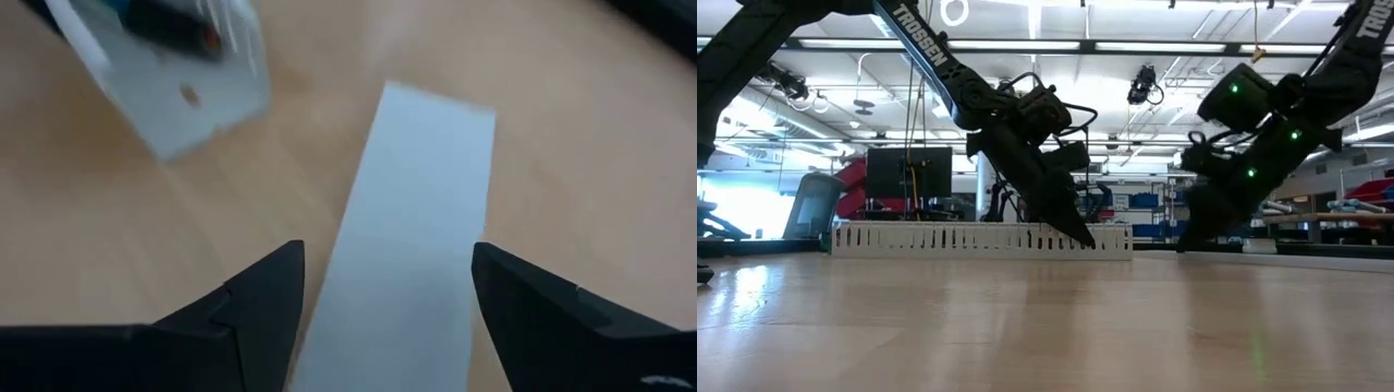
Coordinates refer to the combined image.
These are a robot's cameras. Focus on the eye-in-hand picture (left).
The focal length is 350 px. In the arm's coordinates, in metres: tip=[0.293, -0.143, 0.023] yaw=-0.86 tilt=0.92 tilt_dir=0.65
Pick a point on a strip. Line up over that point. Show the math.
Strip: pixel (409, 217)
Spot straight below the gripper: (368, 287)
Offset right in the image: about 0.018 m
Offset up in the image: about 0.030 m
Image right, in the arm's axes = (cos(yaw), sin(yaw)) = (cos(-0.86), sin(-0.86)) = (0.652, -0.758)
Image up, in the arm's axes = (-sin(yaw), cos(yaw)) = (0.758, 0.652)
Move = offset right * image right + offset up * image up = 0.018 * (0.652, -0.758) + 0.030 * (0.758, 0.652) = (0.034, 0.006) m
Goal = tip + move = (0.293, -0.143) + (0.034, 0.006) = (0.327, -0.137) m
Distance to move = sqrt(0.034^2 + 0.006^2) = 0.035 m
Lined up before the move (within 0.02 m)? 0.035 >= 0.02, so no
